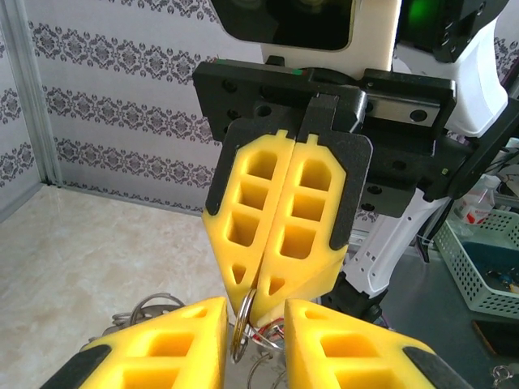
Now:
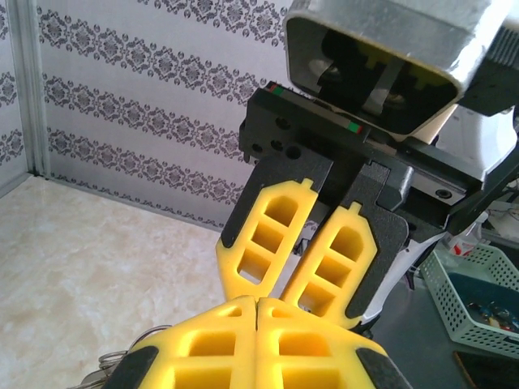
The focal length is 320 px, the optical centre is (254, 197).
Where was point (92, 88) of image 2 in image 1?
[90, 95]
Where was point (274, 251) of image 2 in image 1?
moved
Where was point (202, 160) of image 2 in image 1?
[203, 153]
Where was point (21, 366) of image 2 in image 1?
[48, 361]
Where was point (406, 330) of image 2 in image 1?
[422, 303]
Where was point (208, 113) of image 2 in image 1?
hidden
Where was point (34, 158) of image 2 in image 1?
[45, 168]
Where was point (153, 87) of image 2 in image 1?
[147, 87]
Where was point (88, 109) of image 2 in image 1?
[89, 116]
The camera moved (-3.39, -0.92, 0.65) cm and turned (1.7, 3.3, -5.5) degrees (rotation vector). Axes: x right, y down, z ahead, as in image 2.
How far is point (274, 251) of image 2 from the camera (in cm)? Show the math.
Match in image 1: it moved, so can't triangulate
Estimated depth ≈ 12.8 cm
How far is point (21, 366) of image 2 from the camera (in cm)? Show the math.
Match in image 1: (48, 361)
Lens distortion: small
Corrected for the turn = (48, 361) rotated by (-1.7, -3.3, 5.5) degrees = (1, 358)
Disparity in x = 1 − 21 = -20 px
Pixels from centre = 1 − 254 = -253 px
Depth = (focal length × move right − pixels from centre × move ahead) / disparity = (320 × (-3.39) − (-253) × 0.65) / (-20) = (-1084.8 − (-164.45)) / (-20) = -920.35 / (-20) = 46.0 cm
